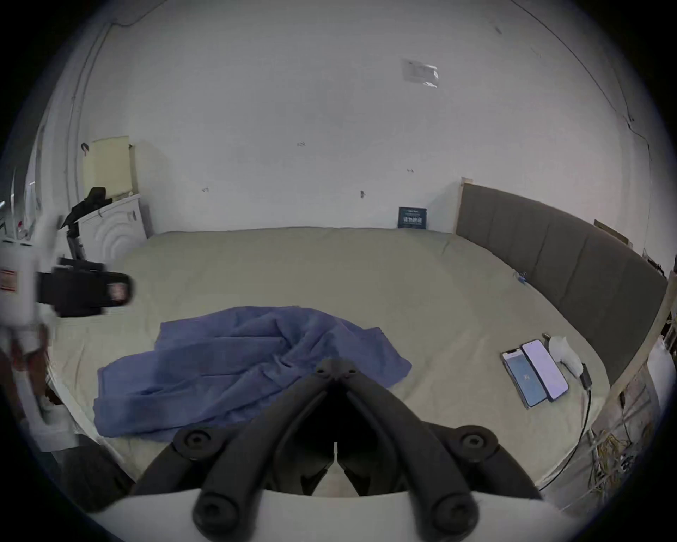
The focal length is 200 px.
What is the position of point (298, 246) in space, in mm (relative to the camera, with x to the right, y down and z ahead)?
(-165, -104, 813)

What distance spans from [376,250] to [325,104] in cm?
83.0

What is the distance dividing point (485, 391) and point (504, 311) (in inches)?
10.56

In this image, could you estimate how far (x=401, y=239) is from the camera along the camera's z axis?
2.925ft

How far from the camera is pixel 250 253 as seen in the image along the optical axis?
731 mm

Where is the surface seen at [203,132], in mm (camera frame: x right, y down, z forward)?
(-823, -849, 843)

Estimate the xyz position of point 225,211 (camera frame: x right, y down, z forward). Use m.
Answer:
(-0.701, -0.370, 1.089)

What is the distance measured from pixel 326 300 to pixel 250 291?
0.695 ft

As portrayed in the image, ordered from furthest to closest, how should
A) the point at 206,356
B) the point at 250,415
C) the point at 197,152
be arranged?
the point at 197,152, the point at 206,356, the point at 250,415

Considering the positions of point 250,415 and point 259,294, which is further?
point 259,294

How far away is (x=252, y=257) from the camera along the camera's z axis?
69.8 cm

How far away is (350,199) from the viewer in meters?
1.076

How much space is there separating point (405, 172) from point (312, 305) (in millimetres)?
938

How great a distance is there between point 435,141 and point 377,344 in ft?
3.740

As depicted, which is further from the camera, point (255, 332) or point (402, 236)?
point (402, 236)

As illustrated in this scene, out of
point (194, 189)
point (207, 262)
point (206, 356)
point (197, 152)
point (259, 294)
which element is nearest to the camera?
point (206, 356)

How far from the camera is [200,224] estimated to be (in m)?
1.116

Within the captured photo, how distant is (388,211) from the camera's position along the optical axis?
1.106 meters

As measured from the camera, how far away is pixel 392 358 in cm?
32.6

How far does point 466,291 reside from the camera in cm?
50.5

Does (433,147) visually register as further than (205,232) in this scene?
No

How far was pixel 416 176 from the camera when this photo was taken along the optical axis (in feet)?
3.305

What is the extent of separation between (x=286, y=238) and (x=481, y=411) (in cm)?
91.2
